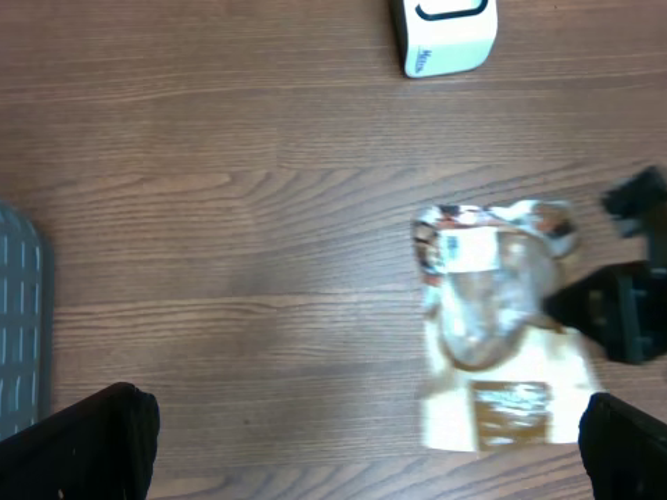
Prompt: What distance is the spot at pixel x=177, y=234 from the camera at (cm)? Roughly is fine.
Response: The spot at pixel x=177, y=234 sits about 45cm away.

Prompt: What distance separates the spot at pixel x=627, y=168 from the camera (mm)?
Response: Approximately 458mm.

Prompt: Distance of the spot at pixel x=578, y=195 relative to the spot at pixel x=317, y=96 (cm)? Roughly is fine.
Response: Roughly 29cm.

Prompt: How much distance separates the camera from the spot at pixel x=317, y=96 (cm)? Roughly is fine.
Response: Roughly 47cm.

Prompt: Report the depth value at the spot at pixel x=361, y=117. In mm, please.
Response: It's roughly 466mm from the lens.

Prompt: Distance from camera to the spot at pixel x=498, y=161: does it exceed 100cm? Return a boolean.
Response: False

